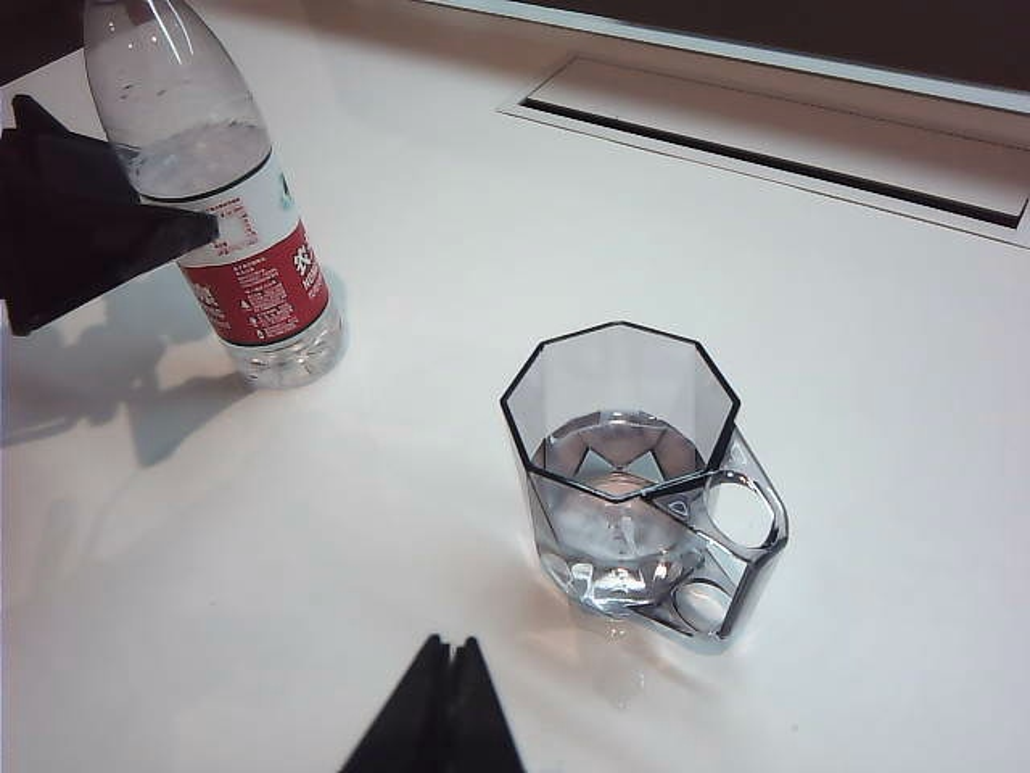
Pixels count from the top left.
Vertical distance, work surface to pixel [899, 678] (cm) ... 0.0
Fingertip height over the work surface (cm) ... 20.1
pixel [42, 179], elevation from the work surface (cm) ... 15.1
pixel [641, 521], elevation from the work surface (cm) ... 7.7
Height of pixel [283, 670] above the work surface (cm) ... 0.0
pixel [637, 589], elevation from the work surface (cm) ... 1.9
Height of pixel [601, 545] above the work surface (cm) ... 5.6
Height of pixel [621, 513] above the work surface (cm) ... 8.3
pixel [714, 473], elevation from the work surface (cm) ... 10.0
